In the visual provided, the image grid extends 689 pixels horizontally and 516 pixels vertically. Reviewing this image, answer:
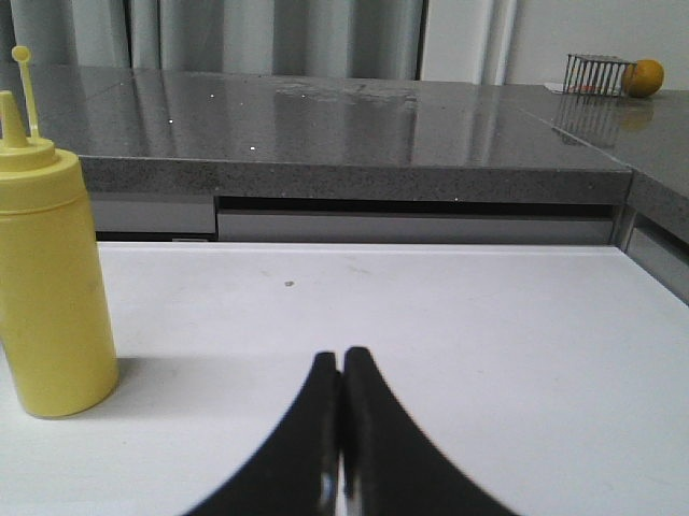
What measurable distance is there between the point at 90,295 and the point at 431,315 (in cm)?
27.7

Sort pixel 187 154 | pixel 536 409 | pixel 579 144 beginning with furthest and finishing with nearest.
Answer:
pixel 579 144 → pixel 187 154 → pixel 536 409

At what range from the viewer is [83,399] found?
1.128 feet

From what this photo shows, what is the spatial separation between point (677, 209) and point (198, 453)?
0.47m

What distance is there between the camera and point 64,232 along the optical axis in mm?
297

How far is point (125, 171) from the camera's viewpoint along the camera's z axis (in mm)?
542

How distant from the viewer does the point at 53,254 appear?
29.7 cm

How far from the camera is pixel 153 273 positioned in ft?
1.71

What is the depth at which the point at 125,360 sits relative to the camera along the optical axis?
39.8 centimetres

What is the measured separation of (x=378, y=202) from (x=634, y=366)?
299 mm

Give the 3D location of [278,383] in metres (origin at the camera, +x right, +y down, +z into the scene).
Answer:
(-0.046, 0.100, 0.385)

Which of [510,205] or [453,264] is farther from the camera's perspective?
[510,205]

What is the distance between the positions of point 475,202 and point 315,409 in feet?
1.78

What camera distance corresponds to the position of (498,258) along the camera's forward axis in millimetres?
581

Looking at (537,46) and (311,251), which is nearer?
(311,251)

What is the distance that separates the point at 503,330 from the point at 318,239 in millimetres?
236

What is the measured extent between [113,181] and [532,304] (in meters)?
0.43

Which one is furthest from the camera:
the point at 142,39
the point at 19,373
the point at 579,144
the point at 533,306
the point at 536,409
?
the point at 142,39

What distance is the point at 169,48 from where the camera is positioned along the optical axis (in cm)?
107.2

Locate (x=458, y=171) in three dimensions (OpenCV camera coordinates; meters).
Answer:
(0.124, -0.078, 0.561)

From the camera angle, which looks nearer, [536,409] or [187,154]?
[536,409]

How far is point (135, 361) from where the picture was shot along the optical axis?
398 mm

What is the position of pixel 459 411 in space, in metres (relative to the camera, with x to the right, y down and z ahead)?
(0.081, 0.114, 0.364)
